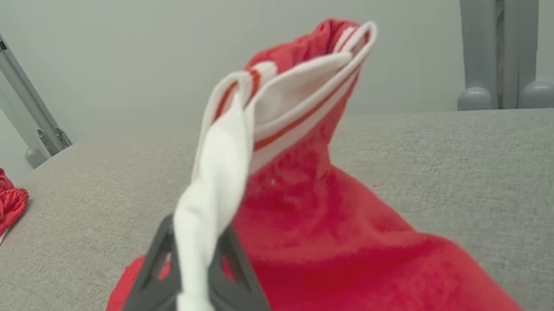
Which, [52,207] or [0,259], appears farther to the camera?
[52,207]

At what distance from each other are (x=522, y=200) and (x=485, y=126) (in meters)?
0.09

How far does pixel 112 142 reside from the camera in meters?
0.51

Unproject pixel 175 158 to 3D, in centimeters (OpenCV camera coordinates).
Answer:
(-9.7, 0.3, 40.3)

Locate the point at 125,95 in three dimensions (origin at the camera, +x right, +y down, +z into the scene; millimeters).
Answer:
(-327, -133, 889)

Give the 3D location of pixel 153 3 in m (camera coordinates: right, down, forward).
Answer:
(-0.211, -0.262, 0.724)

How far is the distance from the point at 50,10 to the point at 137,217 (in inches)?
27.85

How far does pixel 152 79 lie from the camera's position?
2.710ft

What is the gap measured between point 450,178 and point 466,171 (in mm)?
11

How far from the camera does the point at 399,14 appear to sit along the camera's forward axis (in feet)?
1.94

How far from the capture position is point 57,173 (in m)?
0.48

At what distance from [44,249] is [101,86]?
650mm

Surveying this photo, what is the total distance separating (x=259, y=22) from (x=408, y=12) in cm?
20.5

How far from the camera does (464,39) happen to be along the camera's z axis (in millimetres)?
587

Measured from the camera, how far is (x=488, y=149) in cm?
29.1

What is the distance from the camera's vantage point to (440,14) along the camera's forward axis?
57.4cm

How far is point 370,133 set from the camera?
13.84 inches

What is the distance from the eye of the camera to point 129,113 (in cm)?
91.6

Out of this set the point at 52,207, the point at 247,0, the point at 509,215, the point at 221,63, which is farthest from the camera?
the point at 221,63

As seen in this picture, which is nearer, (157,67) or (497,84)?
(497,84)

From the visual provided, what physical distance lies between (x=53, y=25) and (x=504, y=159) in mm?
876

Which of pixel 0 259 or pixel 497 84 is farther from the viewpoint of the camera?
pixel 497 84

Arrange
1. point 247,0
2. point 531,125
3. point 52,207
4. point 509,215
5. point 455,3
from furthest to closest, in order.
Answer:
point 247,0, point 455,3, point 52,207, point 531,125, point 509,215
